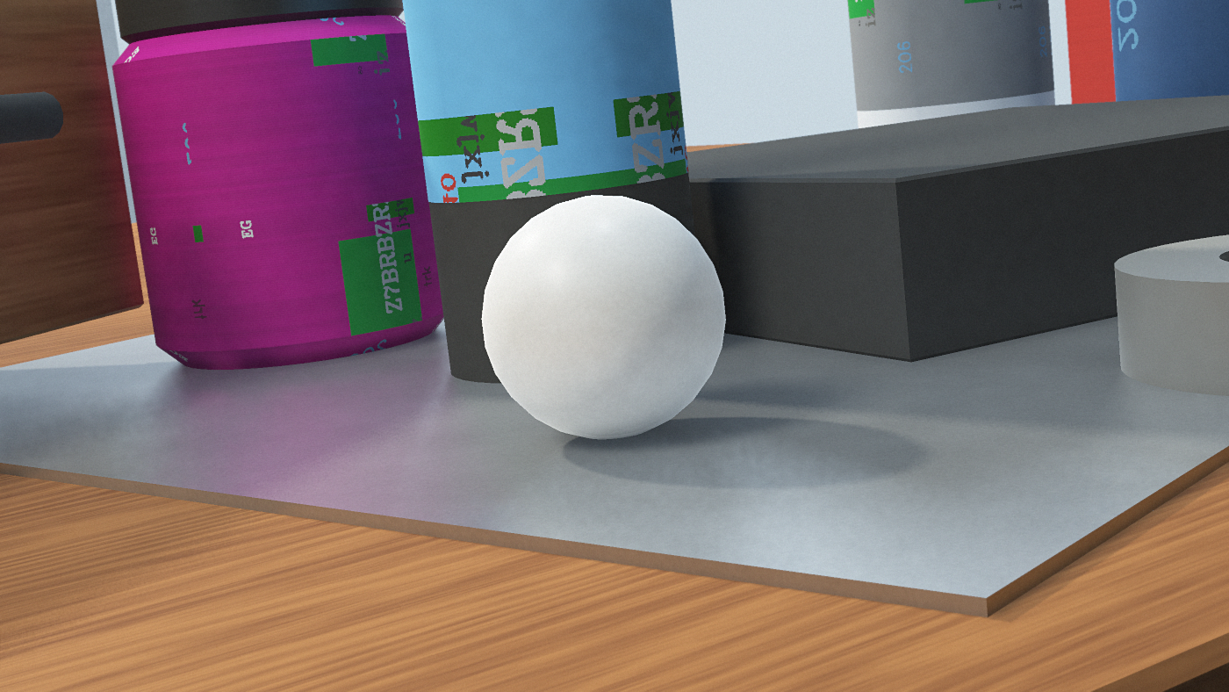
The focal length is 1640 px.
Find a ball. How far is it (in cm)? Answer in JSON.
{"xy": [603, 317], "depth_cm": 26.8}
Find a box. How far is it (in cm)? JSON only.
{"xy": [955, 221], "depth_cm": 33.2}
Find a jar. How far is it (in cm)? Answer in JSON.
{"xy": [276, 178], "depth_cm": 40.7}
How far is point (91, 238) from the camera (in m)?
0.440
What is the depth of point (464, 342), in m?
0.365
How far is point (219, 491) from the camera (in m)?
0.285
